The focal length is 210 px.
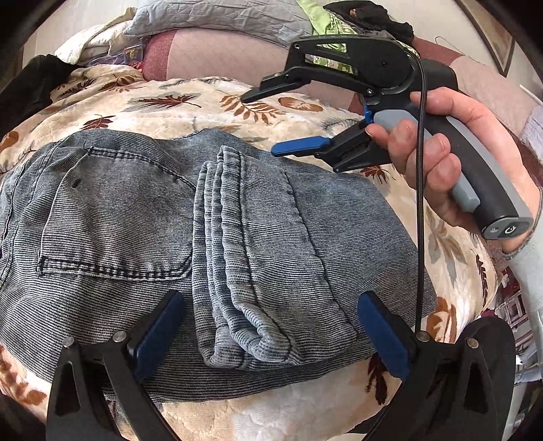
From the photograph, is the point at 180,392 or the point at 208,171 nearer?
the point at 180,392

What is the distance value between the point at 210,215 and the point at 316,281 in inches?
3.22

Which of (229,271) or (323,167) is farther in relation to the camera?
(323,167)

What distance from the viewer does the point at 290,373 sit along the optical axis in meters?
0.094

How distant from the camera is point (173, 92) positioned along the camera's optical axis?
0.326 metres

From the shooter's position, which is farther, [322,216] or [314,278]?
[322,216]

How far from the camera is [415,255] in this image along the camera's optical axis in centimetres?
17.2

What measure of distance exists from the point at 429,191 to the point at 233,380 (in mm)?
154

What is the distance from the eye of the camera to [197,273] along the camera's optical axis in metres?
0.114

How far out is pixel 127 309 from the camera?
0.083m

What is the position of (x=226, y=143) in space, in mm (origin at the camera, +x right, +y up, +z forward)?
(-48, 97, 206)

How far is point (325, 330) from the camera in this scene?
4.08 inches

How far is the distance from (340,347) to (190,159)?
199 millimetres

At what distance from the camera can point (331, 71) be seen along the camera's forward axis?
4.66 inches

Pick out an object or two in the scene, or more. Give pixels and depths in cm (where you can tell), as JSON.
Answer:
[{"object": "dark garment", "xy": [30, 88]}, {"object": "black cable", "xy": [421, 203]}, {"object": "folded legs", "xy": [234, 257], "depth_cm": 11.7}, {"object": "leaf-patterned blanket", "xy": [176, 101], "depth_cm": 29.8}]

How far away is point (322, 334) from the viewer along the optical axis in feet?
0.330

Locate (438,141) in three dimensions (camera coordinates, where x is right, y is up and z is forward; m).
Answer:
(0.093, 0.051, 0.079)

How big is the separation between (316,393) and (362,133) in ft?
0.669
